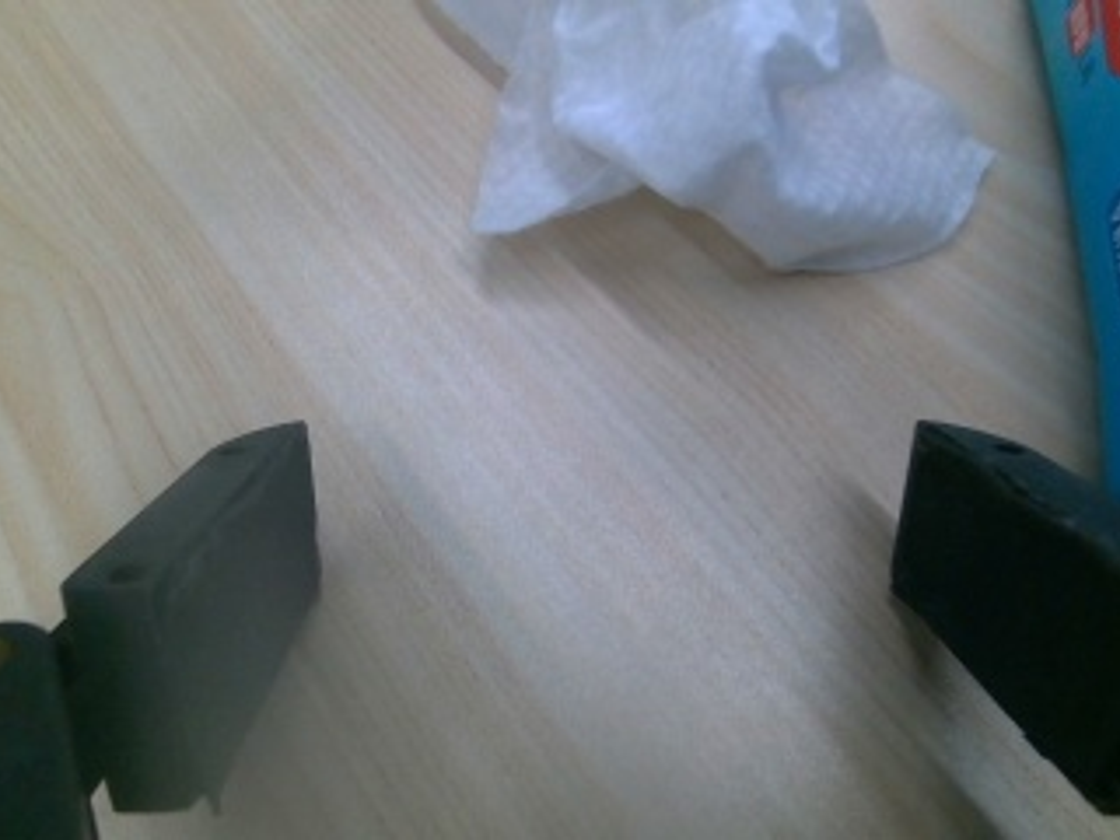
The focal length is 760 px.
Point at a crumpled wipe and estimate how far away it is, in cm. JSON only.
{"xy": [726, 120], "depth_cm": 10.0}
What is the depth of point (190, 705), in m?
0.062
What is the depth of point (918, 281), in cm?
12.4
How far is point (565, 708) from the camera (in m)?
0.094
